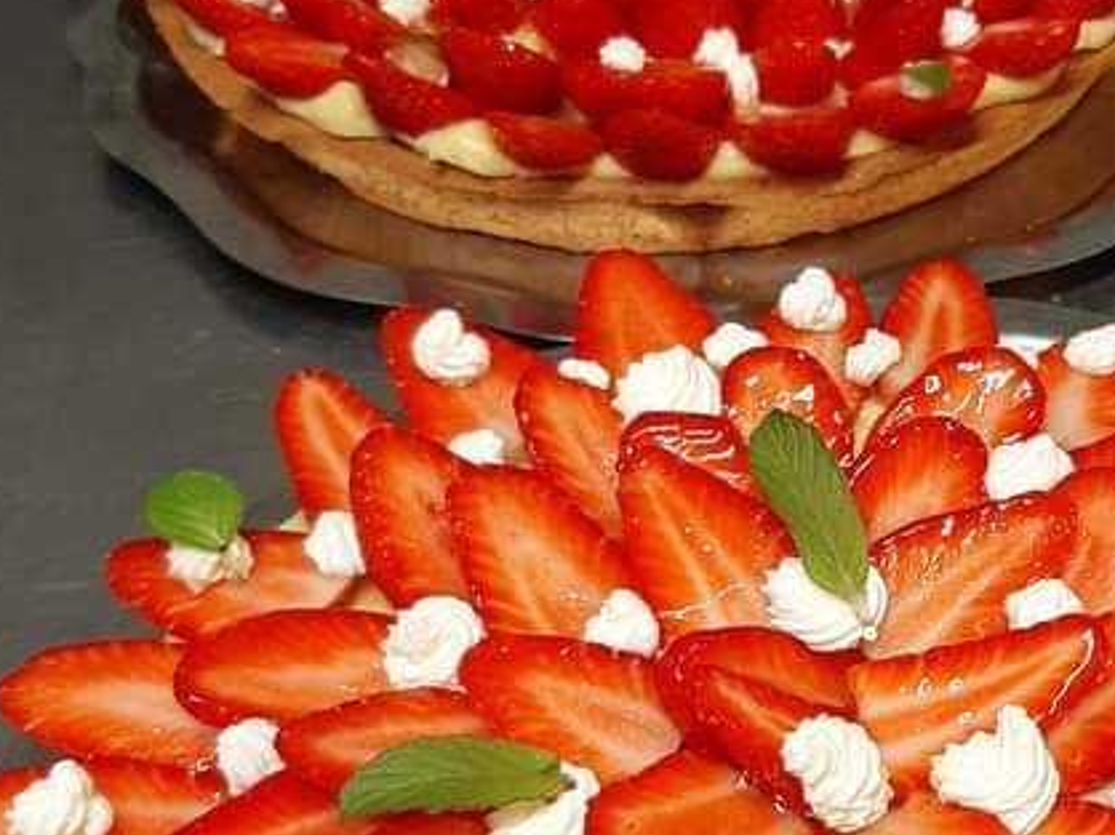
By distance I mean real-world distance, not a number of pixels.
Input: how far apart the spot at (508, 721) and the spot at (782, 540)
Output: ~5.8 centimeters
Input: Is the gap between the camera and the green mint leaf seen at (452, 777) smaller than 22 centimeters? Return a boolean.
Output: false
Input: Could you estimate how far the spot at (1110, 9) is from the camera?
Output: ~70.7 centimeters
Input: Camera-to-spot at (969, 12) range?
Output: ~69.1 centimeters
